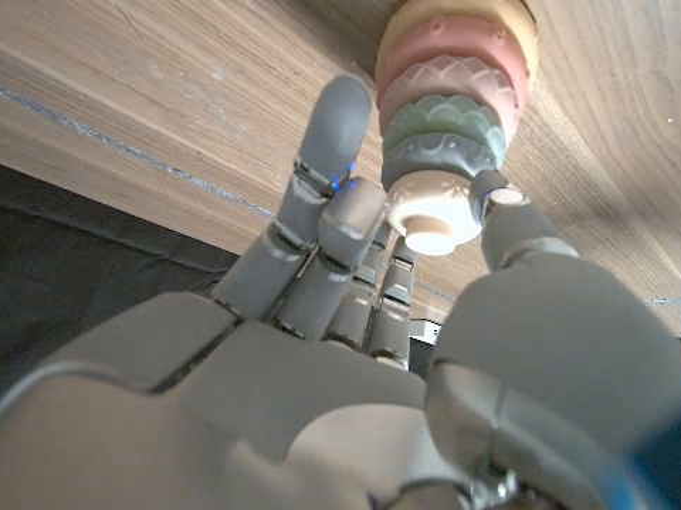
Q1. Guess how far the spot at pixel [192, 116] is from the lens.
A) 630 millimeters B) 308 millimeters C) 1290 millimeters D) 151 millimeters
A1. B

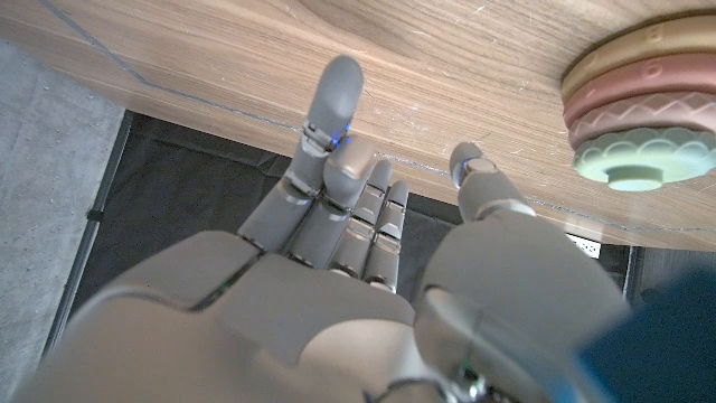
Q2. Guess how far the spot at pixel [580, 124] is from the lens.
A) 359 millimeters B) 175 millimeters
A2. B

